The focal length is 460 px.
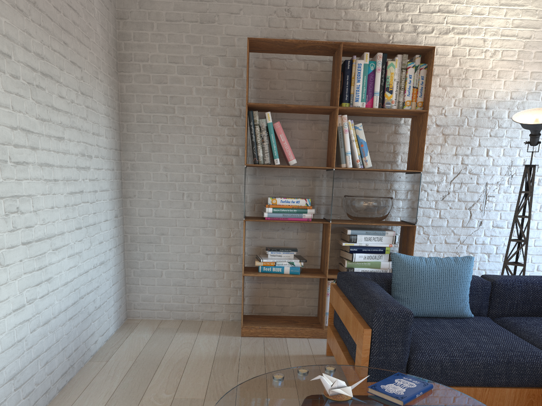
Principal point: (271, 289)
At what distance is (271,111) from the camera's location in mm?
3559

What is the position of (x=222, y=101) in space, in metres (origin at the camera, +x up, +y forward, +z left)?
(1.49, 3.66, 0.38)

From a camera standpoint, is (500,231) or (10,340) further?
(500,231)

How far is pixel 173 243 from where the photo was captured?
3904mm

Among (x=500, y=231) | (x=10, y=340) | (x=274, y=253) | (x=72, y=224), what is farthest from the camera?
(x=500, y=231)

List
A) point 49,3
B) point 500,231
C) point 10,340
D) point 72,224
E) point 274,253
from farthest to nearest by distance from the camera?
point 500,231 → point 274,253 → point 72,224 → point 49,3 → point 10,340

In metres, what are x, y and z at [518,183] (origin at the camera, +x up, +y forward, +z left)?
(0.89, 3.88, -2.08)

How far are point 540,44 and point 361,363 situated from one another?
3158 mm

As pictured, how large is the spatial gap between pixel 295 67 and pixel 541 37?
1947mm

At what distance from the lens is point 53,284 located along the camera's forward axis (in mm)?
2521

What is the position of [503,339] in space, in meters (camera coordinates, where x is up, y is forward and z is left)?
(-0.28, 2.52, -1.27)

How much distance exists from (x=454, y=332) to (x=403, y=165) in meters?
1.76

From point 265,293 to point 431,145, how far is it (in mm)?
1844

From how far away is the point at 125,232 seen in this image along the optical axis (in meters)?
3.87

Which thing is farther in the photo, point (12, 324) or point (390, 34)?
point (390, 34)

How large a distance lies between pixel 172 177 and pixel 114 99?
0.71m

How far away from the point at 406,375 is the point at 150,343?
2.10 m

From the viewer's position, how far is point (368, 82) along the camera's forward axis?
11.0ft

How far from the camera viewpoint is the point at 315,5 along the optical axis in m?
3.53

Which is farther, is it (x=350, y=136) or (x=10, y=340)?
(x=350, y=136)

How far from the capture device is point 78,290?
2876 mm

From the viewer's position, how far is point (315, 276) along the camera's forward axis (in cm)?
360

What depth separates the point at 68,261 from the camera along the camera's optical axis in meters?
2.71
